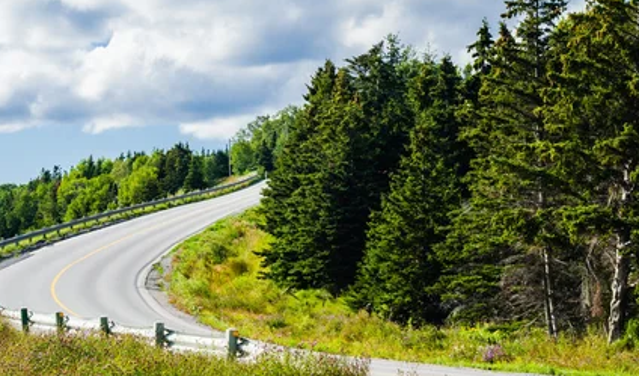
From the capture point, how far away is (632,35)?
17211mm

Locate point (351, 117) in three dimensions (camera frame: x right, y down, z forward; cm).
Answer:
(181, -392, 3435)

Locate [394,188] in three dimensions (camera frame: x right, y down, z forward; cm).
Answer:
(358, 0, 2964)

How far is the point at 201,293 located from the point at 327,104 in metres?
14.9

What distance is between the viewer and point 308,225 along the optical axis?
34.6 meters

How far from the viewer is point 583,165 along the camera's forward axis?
1792 cm

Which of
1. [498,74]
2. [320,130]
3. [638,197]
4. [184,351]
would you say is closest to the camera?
[184,351]

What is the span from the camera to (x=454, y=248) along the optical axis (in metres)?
24.7

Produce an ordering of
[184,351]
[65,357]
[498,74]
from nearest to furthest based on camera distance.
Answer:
1. [65,357]
2. [184,351]
3. [498,74]

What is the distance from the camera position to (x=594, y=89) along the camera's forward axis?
17.5 metres

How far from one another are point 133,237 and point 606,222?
36549 millimetres

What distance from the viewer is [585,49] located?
18403 millimetres

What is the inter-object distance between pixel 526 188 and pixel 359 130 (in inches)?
564

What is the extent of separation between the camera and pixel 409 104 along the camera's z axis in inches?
1848

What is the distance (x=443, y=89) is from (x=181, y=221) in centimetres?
2659

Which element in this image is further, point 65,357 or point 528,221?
point 528,221

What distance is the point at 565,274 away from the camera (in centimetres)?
2399

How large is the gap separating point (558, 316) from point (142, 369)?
18.6 m

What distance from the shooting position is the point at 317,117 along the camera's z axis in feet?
140

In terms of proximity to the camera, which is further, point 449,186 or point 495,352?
point 449,186

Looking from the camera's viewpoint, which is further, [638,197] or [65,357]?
[638,197]

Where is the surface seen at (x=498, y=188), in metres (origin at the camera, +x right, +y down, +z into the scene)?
(6.60, 0.00, 22.64)

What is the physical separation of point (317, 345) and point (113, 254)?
2401 centimetres
